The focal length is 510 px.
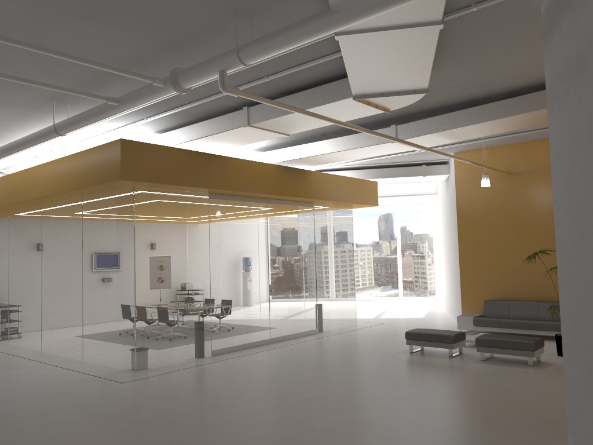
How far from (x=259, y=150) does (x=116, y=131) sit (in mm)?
3507

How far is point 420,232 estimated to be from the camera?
2129 centimetres

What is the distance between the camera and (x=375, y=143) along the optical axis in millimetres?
9817

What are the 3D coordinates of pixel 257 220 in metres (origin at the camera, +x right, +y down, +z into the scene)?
(-0.88, -0.05, 11.52)

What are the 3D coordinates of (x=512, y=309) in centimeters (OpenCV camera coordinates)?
(500, 201, 1187)

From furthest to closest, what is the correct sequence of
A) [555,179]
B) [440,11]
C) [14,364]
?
[14,364] → [555,179] → [440,11]

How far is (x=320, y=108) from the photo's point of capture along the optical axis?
7545 mm

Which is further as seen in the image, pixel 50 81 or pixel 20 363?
pixel 20 363

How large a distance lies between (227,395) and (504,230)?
825cm

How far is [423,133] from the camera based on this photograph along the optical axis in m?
9.18

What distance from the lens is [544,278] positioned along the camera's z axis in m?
11.9

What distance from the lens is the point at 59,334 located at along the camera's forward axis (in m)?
10.9

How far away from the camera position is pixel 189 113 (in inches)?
354

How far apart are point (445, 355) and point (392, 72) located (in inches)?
228

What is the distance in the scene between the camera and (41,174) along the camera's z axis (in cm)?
1043

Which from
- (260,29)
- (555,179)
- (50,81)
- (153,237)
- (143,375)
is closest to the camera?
(555,179)

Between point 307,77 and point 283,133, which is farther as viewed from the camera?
point 283,133

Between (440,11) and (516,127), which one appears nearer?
(440,11)

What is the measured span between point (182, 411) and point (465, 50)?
231 inches

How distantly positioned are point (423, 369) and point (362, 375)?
3.49 ft

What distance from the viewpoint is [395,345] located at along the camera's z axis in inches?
427

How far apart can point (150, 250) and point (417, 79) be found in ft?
18.4

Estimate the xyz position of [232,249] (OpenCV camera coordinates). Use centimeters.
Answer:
(-136, 57, 1089)
